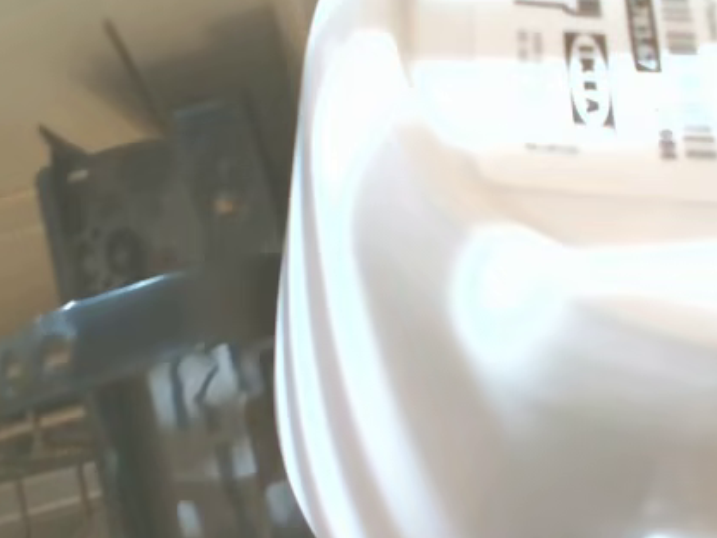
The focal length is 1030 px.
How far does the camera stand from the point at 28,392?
0.238m

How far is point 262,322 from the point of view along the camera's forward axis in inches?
9.62

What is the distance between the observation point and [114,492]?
0.867ft

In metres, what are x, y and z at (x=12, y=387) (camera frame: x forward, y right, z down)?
(0.239, -0.078, 0.027)

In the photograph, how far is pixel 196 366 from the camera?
0.271m

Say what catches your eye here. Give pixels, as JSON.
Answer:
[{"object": "white mug cup", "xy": [569, 298]}]

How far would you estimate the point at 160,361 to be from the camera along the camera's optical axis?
241 mm

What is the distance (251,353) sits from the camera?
0.889 ft

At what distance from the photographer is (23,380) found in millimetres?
239

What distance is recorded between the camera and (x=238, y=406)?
26.8cm
